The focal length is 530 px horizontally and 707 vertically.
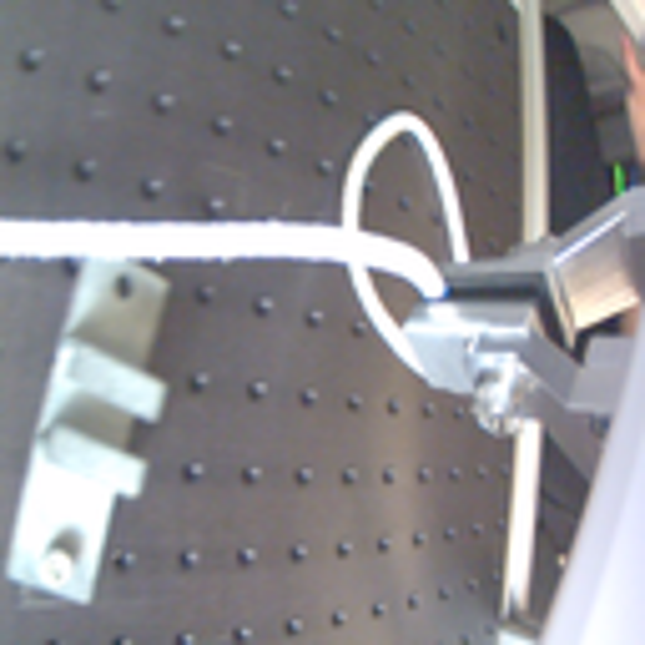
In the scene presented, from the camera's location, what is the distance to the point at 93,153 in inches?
6.63

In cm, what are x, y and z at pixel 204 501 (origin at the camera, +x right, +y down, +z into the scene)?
(-4.3, 5.1, 19.2)

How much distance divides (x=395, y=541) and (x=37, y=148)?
20.4 centimetres

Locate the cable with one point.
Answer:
(178, 244)

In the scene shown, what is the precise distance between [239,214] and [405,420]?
0.371 ft

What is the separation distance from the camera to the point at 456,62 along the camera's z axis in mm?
288

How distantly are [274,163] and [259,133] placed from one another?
1.1 centimetres

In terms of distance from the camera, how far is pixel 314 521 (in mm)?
222

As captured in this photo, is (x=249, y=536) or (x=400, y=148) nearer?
(x=249, y=536)

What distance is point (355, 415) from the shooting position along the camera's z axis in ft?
0.775

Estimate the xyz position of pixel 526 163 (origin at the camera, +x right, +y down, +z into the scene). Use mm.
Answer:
(139, -79, 329)

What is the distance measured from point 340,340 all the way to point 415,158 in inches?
3.39

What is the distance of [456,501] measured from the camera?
0.278 metres

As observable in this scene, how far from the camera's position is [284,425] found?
0.214 meters

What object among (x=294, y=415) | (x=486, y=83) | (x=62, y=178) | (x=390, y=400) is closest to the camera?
(x=62, y=178)

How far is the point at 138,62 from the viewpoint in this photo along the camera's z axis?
0.178 m

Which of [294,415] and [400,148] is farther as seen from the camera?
[400,148]

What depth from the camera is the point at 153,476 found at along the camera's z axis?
0.180 m
